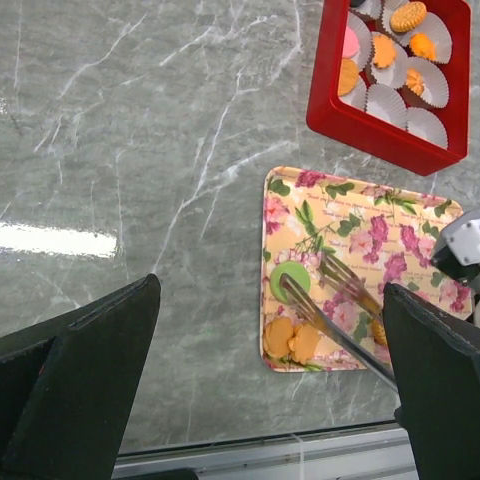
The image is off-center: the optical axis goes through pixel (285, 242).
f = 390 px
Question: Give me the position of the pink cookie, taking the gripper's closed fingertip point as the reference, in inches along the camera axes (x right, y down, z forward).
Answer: (3.6, -10.5, 13.6)

